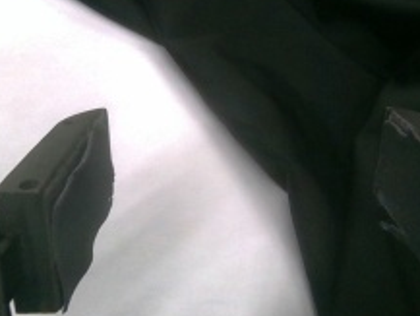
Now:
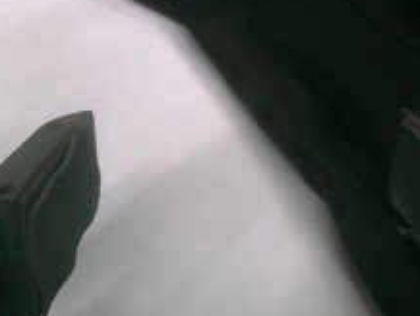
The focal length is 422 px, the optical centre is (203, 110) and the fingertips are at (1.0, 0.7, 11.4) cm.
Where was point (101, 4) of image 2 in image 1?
[86, 26]
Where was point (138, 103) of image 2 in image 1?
[118, 115]
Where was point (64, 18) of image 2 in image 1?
[51, 38]
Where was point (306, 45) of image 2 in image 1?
[272, 63]
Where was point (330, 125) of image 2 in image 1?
[292, 134]
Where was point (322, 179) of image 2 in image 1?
[288, 179]
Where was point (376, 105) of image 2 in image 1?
[334, 118]
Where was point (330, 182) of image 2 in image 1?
[294, 183]
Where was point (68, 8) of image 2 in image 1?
[55, 29]
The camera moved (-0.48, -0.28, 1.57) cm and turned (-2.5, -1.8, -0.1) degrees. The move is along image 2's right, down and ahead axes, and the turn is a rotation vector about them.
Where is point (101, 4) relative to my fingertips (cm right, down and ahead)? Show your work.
In image 1: (86, 26)
Lens distortion: small
Without the rotation = (86, 26) rotated by (2.5, 1.8, 0.1) degrees = (99, 7)
Disparity in y = 7 − 4 = 3 px, too small to triangulate
Depth by eye ≈ 15.9 cm
Right of the camera = (x − centre x) × depth / focal length = (101 − 203) × 15.9 / 422 = -3.8 cm
Down from the camera = (y − centre y) × depth / focal length = (4 − 110) × 15.9 / 422 = -4.0 cm
From the fingertips = (right, down, depth) − fingertips = (-3.8, -4.0, 15.9) − (1.0, 0.7, 11.4) = (-4.8, -4.7, 4.5) cm
Between the fingers? no
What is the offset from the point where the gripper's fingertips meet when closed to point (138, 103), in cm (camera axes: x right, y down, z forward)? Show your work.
In image 1: (118, 115)
Lens distortion: small
Without the rotation = (118, 115) rotated by (2.5, 1.8, 0.1) degrees = (132, 96)
Disparity in y = 96 − 103 = -7 px, too small to triangulate
Depth by eye ≈ 14.2 cm
Right of the camera = (x − centre x) × depth / focal length = (138 − 203) × 14.2 / 422 = -2.2 cm
Down from the camera = (y − centre y) × depth / focal length = (103 − 110) × 14.2 / 422 = -0.2 cm
From the fingertips = (right, down, depth) − fingertips = (-2.2, -0.2, 14.2) − (1.0, 0.7, 11.4) = (-3.2, -0.9, 2.8) cm
Between the fingers? no
